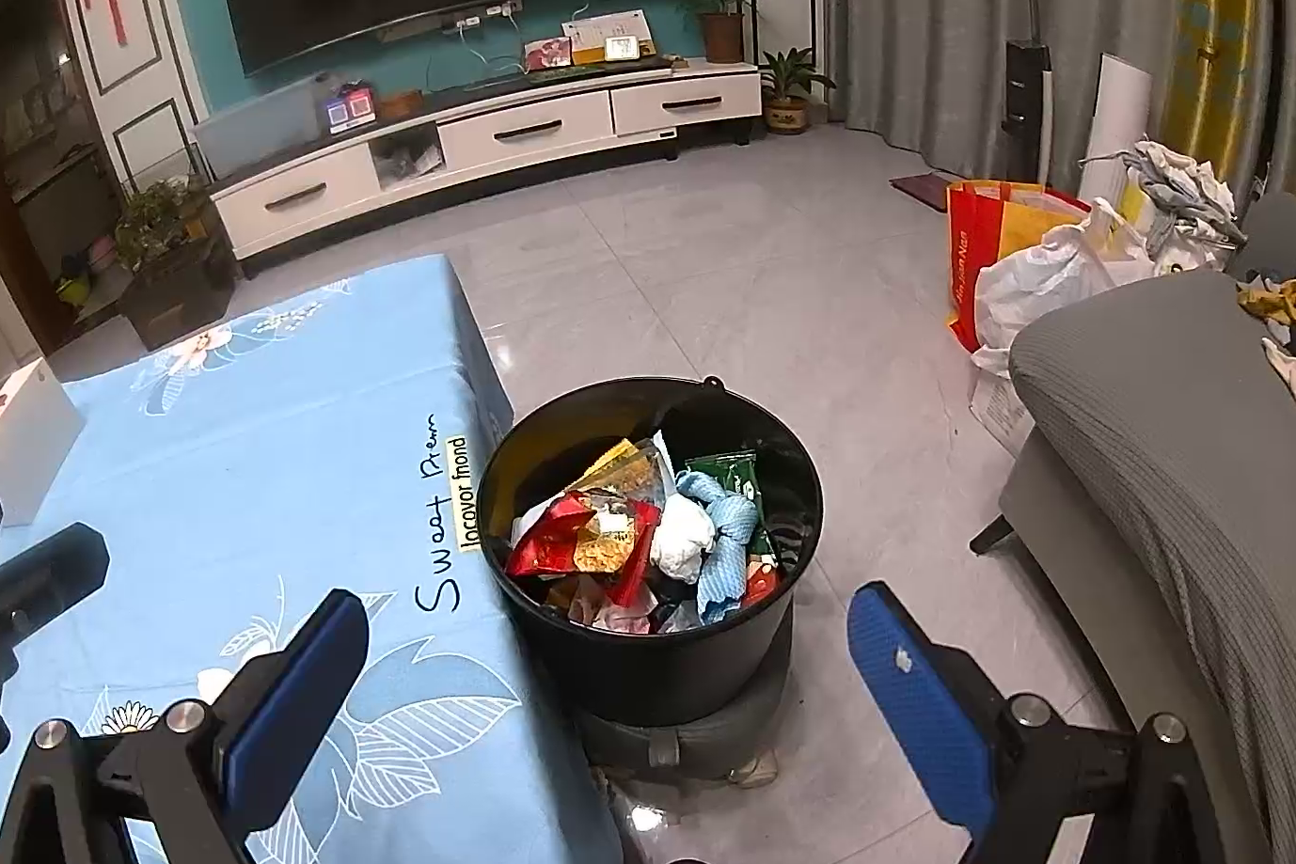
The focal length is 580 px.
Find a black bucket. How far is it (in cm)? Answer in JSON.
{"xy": [633, 679], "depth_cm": 33.2}
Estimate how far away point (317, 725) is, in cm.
7.9
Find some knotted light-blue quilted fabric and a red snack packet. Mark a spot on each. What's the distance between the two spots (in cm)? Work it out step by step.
Knotted light-blue quilted fabric: at (733, 513), depth ~ 37.2 cm
Red snack packet: at (628, 577), depth ~ 35.2 cm
Offset in the image plane ~ 7.8 cm
Depth offset = 37.2 - 35.2 = 2.0 cm
Distance = sqrt(offset in the image plane**2 + depth offset**2) = sqrt(7.8**2 + 2.0**2) = 8.1 cm
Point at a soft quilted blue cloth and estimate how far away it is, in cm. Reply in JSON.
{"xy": [268, 463], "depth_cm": 43.9}
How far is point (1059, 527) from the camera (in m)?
0.54
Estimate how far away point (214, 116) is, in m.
1.44
